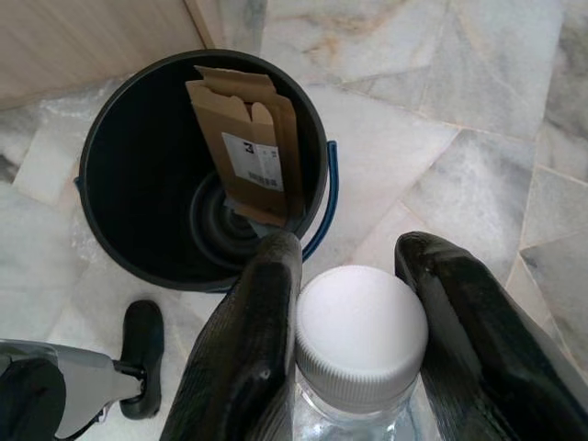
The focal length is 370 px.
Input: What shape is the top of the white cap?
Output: Round
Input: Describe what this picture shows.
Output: Two black gripper fingers hold a clear bottle with a white cap near a dark bucket containing brown cardboard, on a marble-patterned floor.
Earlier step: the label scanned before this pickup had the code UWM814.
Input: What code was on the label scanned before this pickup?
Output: UWM814
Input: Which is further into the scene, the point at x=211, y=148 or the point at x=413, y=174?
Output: point at x=413, y=174
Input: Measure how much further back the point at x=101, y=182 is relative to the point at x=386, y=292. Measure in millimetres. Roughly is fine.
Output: 372
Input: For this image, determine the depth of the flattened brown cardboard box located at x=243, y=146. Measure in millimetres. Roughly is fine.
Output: 527
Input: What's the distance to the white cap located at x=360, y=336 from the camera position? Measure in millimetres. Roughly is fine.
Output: 72
